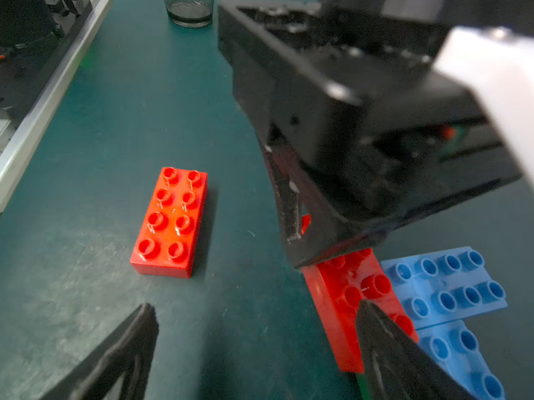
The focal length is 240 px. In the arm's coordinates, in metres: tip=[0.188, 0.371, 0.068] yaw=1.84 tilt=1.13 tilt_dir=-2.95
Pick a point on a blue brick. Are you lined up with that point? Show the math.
Blue brick: pixel (444, 286)
Spot straight below the gripper: (231, 340)
Offset right in the picture ≈ 0.118 m
Offset up in the picture ≈ 0.025 m
Picture right, in the arm's axes = (cos(yaw), sin(yaw)) = (cos(1.84), sin(1.84)) = (-0.266, 0.964)
Picture up, in the arm's axes = (-sin(yaw), cos(yaw)) = (-0.964, -0.266)
Move = offset right · picture right + offset up · picture up = 0.118 · (-0.266, 0.964) + 0.025 · (-0.964, -0.266) = (-0.055, 0.107) m
New position = tip + move = (0.188, 0.371) + (-0.055, 0.107) = (0.133, 0.478) m
Length of the move = √((-0.055)² + 0.107²) = 0.120 m
Lined up (within 0.02 m)? 0.120 ≥ 0.02, so no
